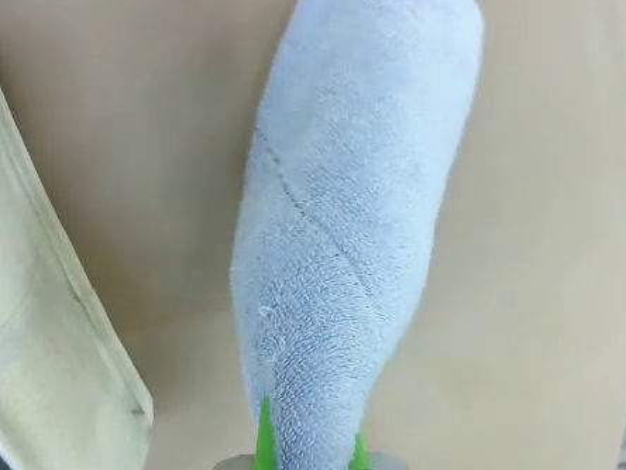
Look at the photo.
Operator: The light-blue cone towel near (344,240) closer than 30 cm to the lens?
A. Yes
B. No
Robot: A.
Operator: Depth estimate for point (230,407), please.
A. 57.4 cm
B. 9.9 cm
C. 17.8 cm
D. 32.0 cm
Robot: D.
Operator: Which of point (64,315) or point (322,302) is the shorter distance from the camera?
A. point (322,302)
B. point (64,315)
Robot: A.
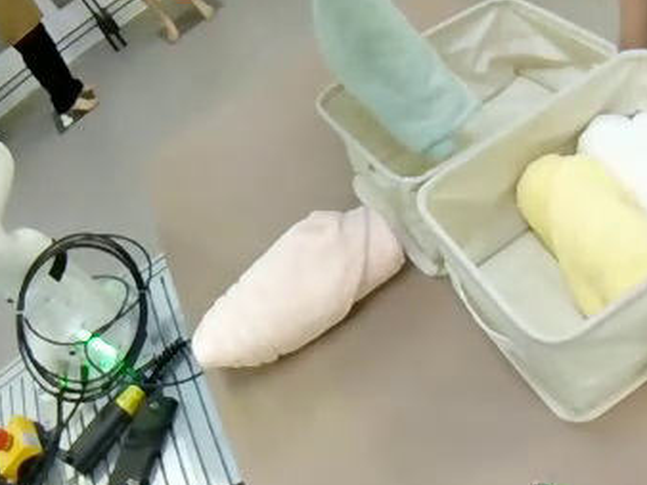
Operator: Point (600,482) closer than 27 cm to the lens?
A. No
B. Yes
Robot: A.
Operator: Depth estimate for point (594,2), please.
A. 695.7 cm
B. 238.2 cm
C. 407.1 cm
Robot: B.
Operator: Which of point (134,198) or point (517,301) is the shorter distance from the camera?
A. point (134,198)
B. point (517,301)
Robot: B.
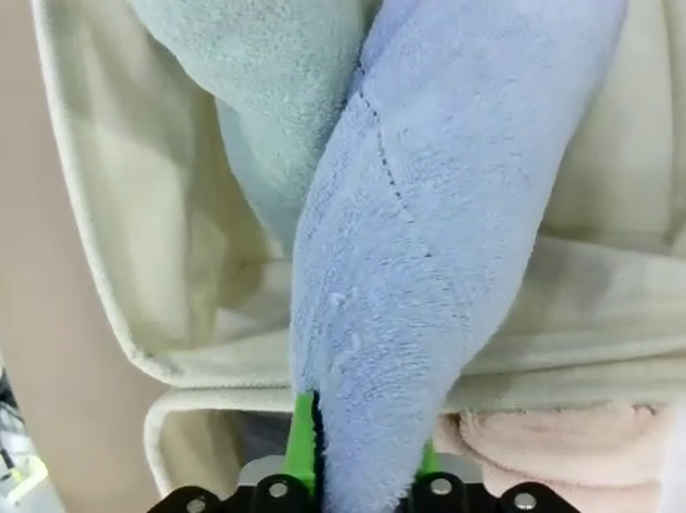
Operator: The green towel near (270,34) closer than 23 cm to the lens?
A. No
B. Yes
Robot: B.
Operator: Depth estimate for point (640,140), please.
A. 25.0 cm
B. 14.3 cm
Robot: A.
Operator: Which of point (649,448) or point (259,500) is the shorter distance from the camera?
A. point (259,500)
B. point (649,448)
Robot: A.
